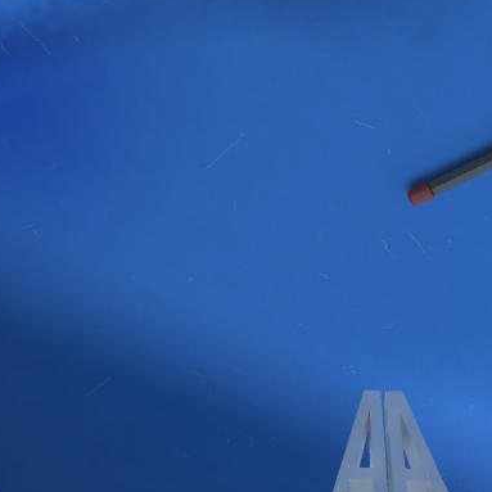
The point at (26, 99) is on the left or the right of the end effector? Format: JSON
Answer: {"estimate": "left"}
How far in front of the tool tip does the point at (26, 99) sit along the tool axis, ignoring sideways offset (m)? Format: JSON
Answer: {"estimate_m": 0.156}
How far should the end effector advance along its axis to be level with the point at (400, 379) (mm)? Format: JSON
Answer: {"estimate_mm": 151}
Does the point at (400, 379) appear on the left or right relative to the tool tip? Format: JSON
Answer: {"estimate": "right"}
